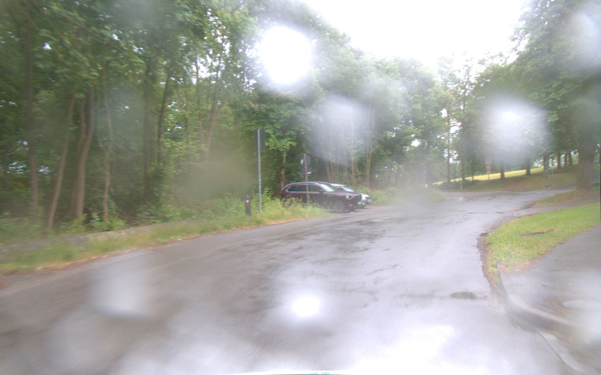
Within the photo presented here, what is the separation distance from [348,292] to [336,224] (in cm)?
961

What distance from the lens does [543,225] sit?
13740 millimetres

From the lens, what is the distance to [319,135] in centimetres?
5113

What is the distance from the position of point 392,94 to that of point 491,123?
21.2 m

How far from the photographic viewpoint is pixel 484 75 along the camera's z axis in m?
63.7

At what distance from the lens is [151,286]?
292 inches

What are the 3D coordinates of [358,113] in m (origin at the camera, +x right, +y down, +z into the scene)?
(5.22, -6.61, 49.68)

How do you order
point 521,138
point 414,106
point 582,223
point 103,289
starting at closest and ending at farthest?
point 103,289
point 582,223
point 414,106
point 521,138

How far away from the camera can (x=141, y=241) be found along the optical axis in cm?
1207

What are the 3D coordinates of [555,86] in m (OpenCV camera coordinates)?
(12.04, -4.49, 24.35)

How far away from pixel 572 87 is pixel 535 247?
651 inches

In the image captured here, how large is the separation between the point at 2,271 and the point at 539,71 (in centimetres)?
2434

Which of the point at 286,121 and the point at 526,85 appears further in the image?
the point at 286,121

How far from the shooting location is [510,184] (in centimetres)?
6026

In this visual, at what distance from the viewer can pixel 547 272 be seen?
310 inches

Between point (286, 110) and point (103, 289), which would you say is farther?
point (286, 110)

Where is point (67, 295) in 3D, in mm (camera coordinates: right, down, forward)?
(-3234, 1443, 6856)

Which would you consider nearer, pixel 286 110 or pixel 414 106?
pixel 286 110

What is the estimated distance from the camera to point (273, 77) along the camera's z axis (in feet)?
139

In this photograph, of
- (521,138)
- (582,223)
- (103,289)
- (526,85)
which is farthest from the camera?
(521,138)

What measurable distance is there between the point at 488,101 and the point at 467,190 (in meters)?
11.3

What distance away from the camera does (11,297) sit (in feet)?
22.1

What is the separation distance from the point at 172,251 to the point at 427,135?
46611 millimetres
